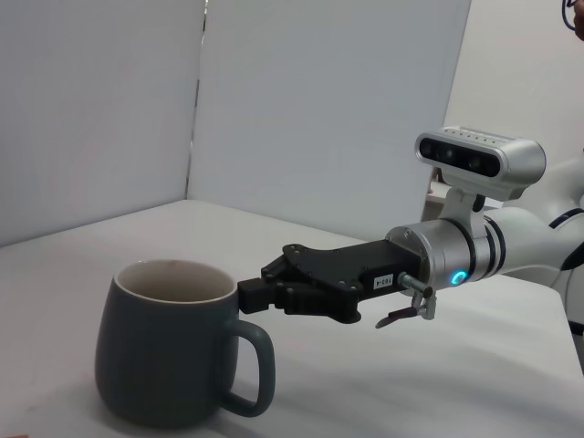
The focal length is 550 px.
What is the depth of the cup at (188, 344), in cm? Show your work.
Actual span ≈ 11.2 cm
Edges: (98, 344), (271, 344)
Span in the image = 271 − 98 = 173 px
Depth = focal length × actual span / span in the image = 550 × 11.2 / 173 = 35.6 cm
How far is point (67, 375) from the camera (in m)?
0.399
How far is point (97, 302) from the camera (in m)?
0.522
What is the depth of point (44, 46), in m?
0.612
